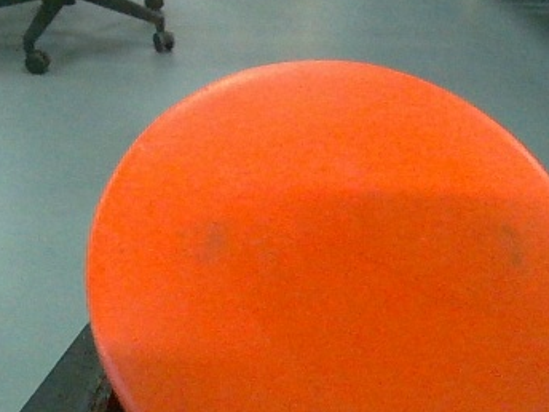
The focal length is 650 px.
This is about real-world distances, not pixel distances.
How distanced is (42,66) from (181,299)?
1.693 metres

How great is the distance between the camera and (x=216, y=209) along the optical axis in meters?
0.063

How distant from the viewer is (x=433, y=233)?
2.54 inches

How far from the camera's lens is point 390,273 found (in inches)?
2.50

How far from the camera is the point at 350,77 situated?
0.068 m

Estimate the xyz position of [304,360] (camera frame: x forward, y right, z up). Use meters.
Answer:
(0.062, 0.003, -0.015)

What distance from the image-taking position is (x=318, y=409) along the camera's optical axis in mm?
62

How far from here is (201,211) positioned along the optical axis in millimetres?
63

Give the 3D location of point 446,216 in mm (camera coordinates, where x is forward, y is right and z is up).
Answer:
(65, 17, -1)

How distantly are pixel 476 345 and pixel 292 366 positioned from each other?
1.8cm

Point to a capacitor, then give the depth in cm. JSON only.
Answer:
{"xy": [350, 286], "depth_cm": 6.3}

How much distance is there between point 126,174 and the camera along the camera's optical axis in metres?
0.065

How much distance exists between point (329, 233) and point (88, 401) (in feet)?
0.105

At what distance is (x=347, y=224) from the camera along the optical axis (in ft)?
0.210
